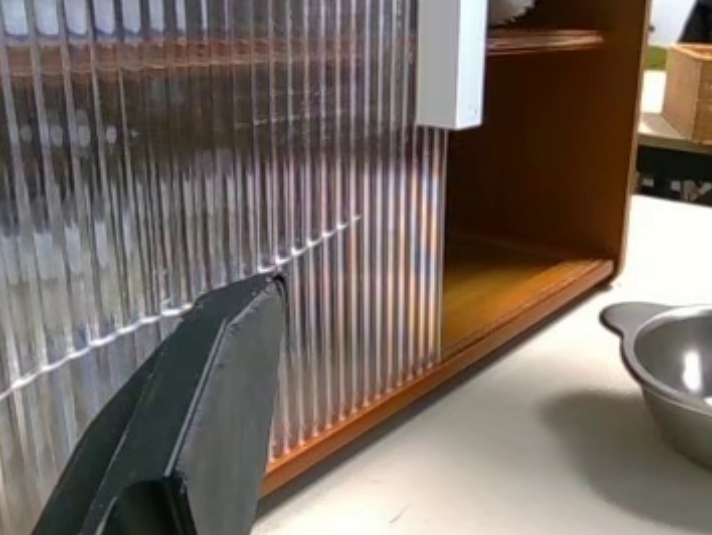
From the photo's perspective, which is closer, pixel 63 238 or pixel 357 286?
pixel 63 238

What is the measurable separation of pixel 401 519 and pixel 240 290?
0.732 ft

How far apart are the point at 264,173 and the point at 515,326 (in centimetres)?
21.3

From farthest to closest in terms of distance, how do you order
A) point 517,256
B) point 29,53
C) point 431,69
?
point 517,256, point 431,69, point 29,53

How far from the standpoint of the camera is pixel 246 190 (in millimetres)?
271

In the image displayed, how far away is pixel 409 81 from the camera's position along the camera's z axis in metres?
0.320

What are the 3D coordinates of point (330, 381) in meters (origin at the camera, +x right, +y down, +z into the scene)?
(-0.009, 0.046, 0.328)

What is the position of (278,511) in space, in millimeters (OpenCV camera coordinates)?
(-28, 92, 305)

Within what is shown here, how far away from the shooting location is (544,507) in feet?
0.997

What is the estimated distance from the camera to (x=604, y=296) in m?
0.513

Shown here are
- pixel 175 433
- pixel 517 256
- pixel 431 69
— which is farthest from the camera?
pixel 517 256

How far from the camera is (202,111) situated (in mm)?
251

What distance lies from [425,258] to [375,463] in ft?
0.301

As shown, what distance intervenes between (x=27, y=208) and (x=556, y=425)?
244 mm

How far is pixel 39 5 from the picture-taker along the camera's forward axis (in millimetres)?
209

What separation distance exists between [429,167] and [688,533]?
181 mm

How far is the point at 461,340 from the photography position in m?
0.408

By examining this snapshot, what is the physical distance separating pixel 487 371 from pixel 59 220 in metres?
0.251

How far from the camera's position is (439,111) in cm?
32.1

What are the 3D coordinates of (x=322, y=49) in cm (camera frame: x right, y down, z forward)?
(-1.1, -7.8, 28.5)

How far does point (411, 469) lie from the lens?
0.329m

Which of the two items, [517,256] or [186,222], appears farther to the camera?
[517,256]

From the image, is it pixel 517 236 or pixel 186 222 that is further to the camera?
pixel 517 236
